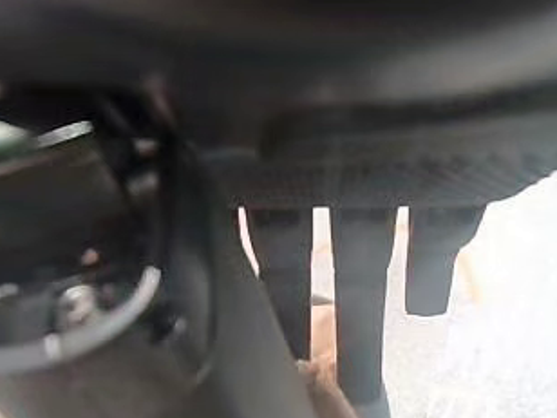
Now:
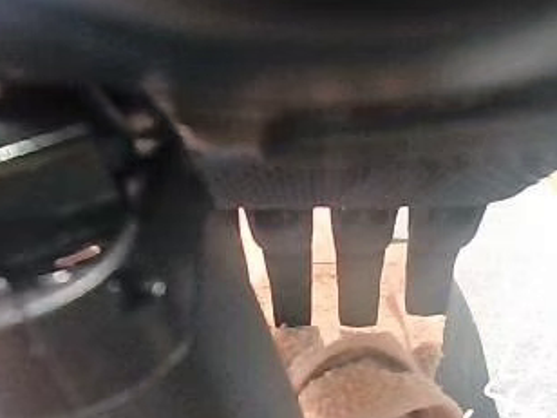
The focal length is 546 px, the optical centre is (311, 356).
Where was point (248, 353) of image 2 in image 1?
moved
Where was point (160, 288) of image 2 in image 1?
moved
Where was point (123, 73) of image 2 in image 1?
on the gripper
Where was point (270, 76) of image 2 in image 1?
on the gripper
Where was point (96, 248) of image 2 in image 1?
moved
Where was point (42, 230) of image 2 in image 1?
on the gripper
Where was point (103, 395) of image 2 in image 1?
on the gripper
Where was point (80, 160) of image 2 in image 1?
on the gripper
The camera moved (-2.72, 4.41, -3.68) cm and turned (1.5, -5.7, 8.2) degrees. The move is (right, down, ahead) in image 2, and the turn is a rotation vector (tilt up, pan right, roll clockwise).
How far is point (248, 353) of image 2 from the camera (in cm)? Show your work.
Same point in image 1: it moved, so can't triangulate
Estimated depth ≈ 6.8 cm
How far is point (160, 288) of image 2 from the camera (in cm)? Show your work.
Same point in image 1: it moved, so can't triangulate
Estimated depth ≈ 5.6 cm
